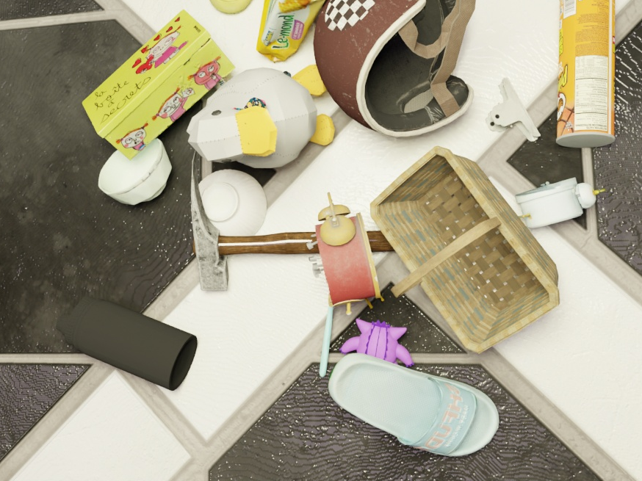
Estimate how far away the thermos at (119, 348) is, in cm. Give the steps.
Edges: (63, 316), (189, 369)
Real size parallel to the image plane ≈ 20.4 cm
Size in pixels = sqrt((189 - 63)^2 + (369 - 316)^2) = 137 px
Focal length ≈ 670 px
Depth = focal length * real size / size in pixels = 670 * 20.4 / 137 = 99.8 cm
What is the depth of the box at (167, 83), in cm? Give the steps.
Edges: (97, 135), (209, 34)
Real size parallel to the image plane ≈ 22.9 cm
Size in pixels = sqrt((209 - 97)^2 + (135 - 34)^2) = 151 px
Depth = focal length * real size / size in pixels = 670 * 22.9 / 151 = 101.6 cm
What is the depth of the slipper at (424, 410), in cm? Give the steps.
Edges: (328, 382), (496, 432)
Real size parallel to the image plane ≈ 23.3 cm
Size in pixels = sqrt((496 - 328)^2 + (432 - 382)^2) = 175 px
Depth = focal length * real size / size in pixels = 670 * 23.3 / 175 = 89.2 cm
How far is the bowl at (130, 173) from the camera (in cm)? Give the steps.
Edges: (98, 186), (171, 164)
Real size parallel to the image plane ≈ 11.8 cm
Size in pixels = sqrt((171 - 98)^2 + (186 - 164)^2) = 76 px
Depth = focal length * real size / size in pixels = 670 * 11.8 / 76 = 104.0 cm
